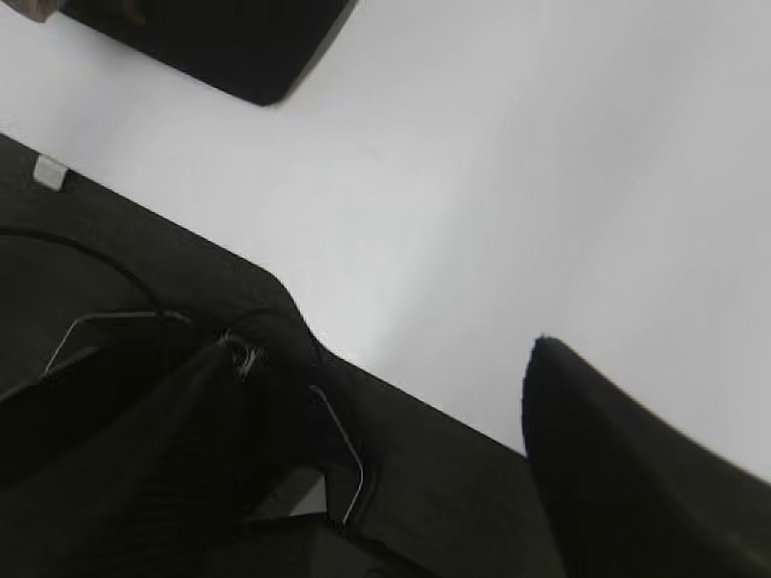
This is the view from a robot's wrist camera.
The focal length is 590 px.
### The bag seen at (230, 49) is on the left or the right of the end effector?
left

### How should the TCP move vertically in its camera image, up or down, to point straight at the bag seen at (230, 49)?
up

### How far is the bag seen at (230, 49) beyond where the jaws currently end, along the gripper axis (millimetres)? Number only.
244

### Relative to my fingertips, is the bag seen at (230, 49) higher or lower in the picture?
higher

